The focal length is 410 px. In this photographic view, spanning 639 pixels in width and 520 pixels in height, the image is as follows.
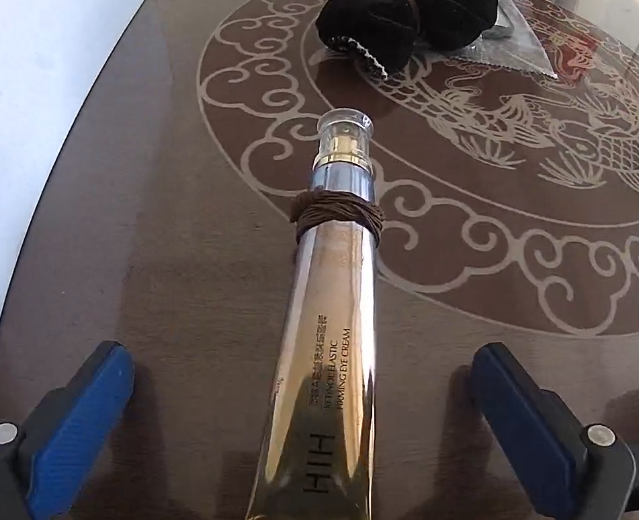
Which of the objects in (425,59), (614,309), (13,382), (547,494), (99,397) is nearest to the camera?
(547,494)

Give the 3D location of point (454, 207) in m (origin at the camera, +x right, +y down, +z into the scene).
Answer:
(0.051, -0.019, 0.150)

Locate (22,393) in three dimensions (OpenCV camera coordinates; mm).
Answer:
(-95, 46, 104)

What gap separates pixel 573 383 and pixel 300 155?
13.2 cm

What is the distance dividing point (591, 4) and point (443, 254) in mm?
396

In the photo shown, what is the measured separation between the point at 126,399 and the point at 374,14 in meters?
0.196

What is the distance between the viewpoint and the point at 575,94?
20.0cm

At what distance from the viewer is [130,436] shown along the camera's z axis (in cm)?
10.3

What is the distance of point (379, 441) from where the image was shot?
107 millimetres

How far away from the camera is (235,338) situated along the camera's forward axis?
0.121 meters

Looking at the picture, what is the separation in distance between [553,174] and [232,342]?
15.1 cm

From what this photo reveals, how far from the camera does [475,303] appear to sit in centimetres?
12.9

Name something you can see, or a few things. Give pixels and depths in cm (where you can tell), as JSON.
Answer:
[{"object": "clear plastic bag", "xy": [513, 31]}, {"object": "black velvet bow hair clip", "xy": [406, 9], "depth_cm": 18.3}, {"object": "brown hair tie", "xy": [338, 215]}, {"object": "gold eye-cream tube", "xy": [326, 360]}]

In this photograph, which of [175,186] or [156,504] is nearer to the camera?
[156,504]

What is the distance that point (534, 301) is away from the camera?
0.130m

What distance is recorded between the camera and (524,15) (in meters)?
0.256

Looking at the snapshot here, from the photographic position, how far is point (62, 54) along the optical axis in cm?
14.7

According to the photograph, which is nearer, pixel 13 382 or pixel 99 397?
pixel 99 397
